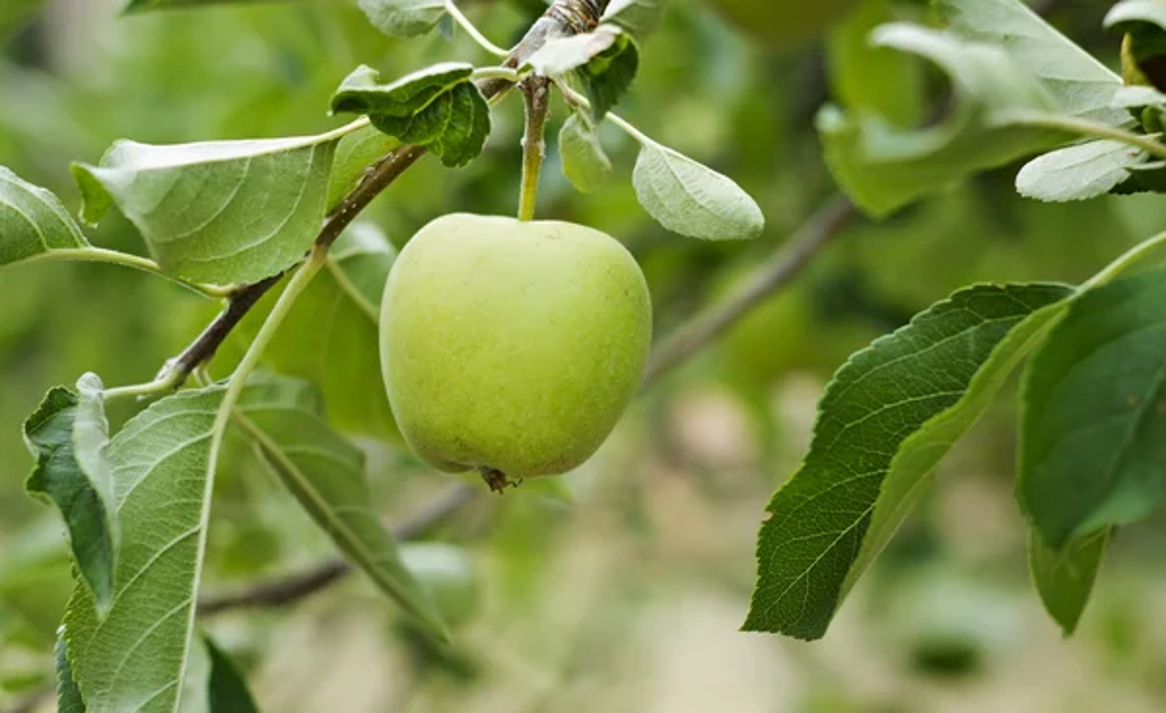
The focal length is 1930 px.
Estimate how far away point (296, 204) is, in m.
0.472
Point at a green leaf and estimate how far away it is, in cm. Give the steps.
Position in the image: (885, 447)
Endpoints: (749, 626), (1005, 288)
Apparent size = sqrt((1005 - 749)^2 + (626 - 288)^2) = 424 px
Actual size: about 10.3 cm
Depth = focal length * actual size / apparent size = 1930 * 10.3 / 424 = 46.9 cm
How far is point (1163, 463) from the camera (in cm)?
41.2
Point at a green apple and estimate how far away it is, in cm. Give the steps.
Position in the image: (512, 344)
Endpoints: (395, 414), (638, 267)
Apparent size = sqrt((638 - 395)^2 + (414 - 267)^2) = 284 px
Actual size: about 6.9 cm
Depth = focal length * actual size / apparent size = 1930 * 6.9 / 284 = 46.9 cm
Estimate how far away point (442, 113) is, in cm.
46.0
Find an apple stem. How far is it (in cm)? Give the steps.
Position in the image: (533, 142)
Endpoints: (527, 220), (539, 78)
Apparent size = sqrt((539 - 527)^2 + (220 - 78)^2) = 143 px
Actual size: about 3.5 cm
Depth = focal length * actual size / apparent size = 1930 * 3.5 / 143 = 47.2 cm
